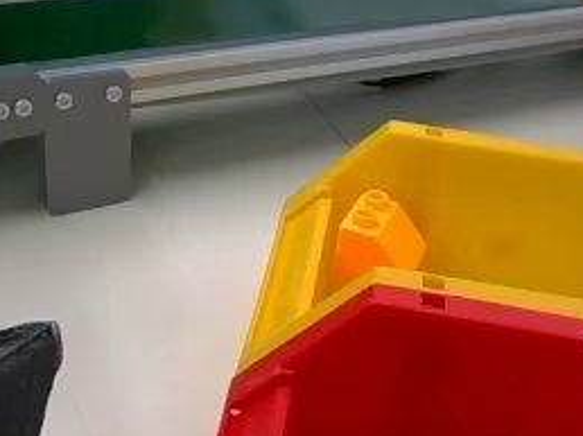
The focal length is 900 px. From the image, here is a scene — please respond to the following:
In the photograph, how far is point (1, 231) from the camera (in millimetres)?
406

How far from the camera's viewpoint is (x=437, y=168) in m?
0.357

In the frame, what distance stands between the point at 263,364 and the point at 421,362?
50 millimetres

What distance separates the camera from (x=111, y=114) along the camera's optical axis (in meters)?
0.409

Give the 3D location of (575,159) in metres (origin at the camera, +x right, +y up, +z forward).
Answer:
(0.110, 0.023, 0.351)

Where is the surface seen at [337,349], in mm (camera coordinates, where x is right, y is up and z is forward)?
(13, -39, 260)

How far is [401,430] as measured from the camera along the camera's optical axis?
0.890 ft

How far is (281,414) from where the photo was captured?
0.256 metres

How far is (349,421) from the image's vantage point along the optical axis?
0.272 meters

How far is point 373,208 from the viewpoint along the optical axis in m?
0.353

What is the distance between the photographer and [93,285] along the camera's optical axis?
37.9 centimetres

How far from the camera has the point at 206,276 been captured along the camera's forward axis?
393mm

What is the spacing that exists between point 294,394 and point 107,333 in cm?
11.4

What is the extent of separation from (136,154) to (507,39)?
0.775 feet

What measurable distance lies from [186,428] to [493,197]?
0.152 meters

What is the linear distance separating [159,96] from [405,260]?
150 mm

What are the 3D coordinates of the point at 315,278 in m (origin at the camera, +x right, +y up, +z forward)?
(0.009, -0.022, 0.323)
